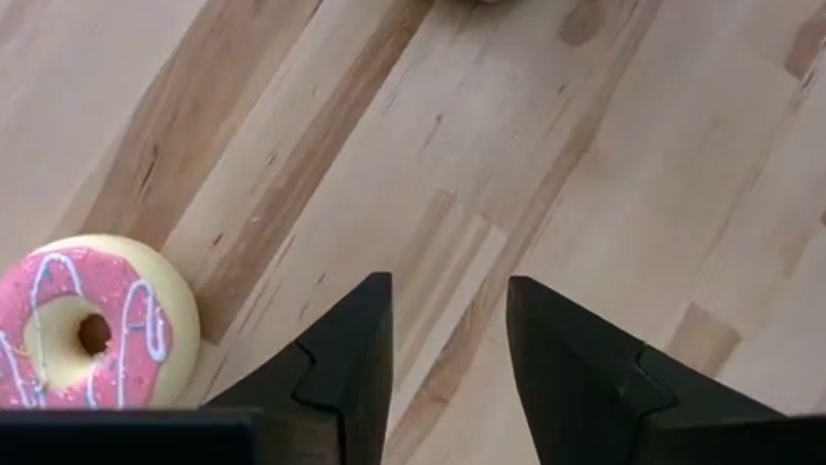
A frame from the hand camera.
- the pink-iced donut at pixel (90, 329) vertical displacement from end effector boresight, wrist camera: 2.9 inches down
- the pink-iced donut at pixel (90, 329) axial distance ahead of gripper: 4.3 inches
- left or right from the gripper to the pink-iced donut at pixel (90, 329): left
